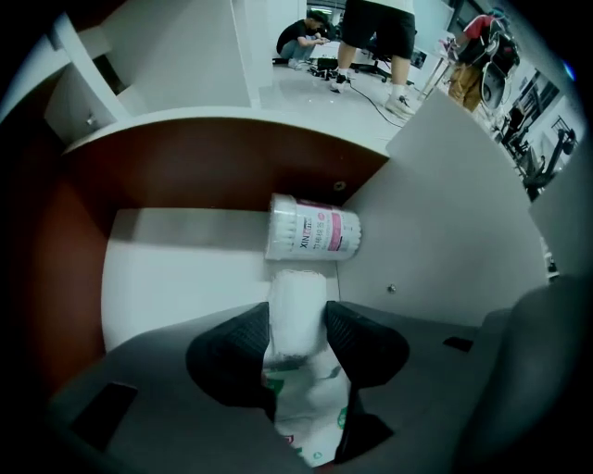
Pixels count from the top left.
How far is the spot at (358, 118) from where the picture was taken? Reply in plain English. Estimated at 75.9 cm.
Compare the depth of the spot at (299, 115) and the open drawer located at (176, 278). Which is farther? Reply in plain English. The spot at (299, 115) sits farther back.
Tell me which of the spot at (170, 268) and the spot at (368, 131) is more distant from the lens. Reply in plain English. It's the spot at (368, 131).
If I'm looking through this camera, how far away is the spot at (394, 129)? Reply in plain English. The camera is 73.9 cm from the spot at (394, 129).
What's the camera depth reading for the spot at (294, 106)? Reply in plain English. Approximately 80.1 cm.
